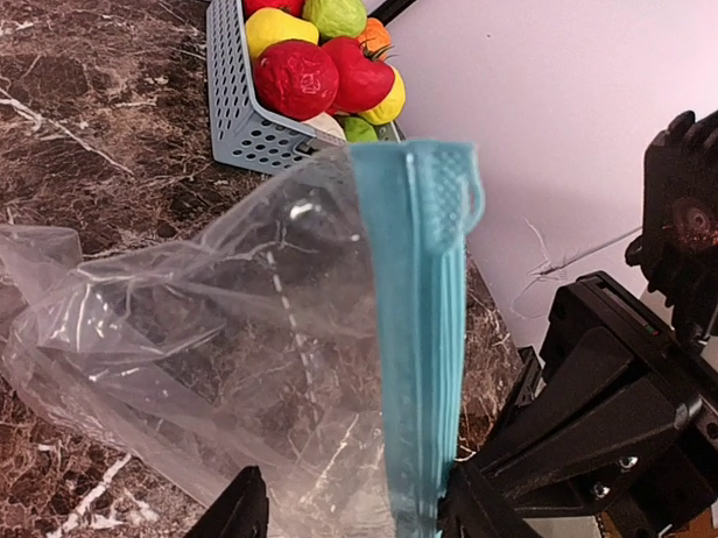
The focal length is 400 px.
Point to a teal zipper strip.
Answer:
[419,340]

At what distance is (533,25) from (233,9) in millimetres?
520

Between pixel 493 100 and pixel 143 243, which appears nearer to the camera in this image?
pixel 143 243

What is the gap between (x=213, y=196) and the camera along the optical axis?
1.086 feet

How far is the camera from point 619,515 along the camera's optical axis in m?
0.11

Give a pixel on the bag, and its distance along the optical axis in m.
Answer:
(219,340), 0.279 m

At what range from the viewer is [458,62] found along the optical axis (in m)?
0.67

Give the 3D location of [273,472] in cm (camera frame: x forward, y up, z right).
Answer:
(26.0, -14.7, -6.1)

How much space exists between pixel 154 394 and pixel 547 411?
229mm

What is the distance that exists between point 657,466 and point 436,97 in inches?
28.47

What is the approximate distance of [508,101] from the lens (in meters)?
0.64

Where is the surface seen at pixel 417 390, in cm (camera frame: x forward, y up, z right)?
(8.0, -2.5, 1.2)

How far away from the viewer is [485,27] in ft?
2.04

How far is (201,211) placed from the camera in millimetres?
315

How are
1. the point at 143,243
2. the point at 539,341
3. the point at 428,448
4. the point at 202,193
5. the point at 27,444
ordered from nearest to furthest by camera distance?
the point at 428,448 → the point at 27,444 → the point at 143,243 → the point at 202,193 → the point at 539,341

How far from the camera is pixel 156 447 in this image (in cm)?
21.3

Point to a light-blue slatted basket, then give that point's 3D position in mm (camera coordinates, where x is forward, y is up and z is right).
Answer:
[236,114], at (314, 132, -105)

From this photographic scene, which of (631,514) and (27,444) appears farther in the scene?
(27,444)

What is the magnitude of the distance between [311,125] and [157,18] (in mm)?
246

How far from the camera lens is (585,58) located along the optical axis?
1.773 ft
